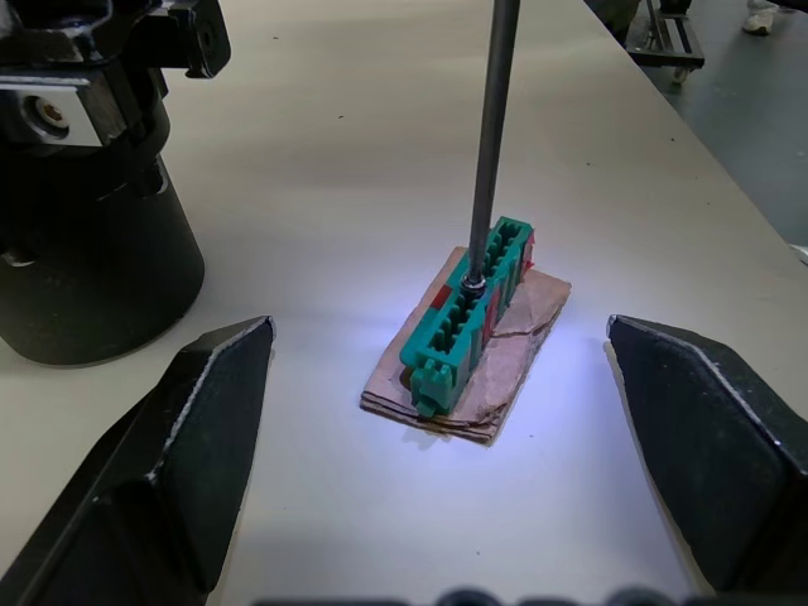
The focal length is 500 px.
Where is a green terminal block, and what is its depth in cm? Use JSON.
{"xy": [442, 354], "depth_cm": 8.9}
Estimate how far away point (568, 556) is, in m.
0.076
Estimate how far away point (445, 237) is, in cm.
12.9
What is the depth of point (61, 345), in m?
0.100
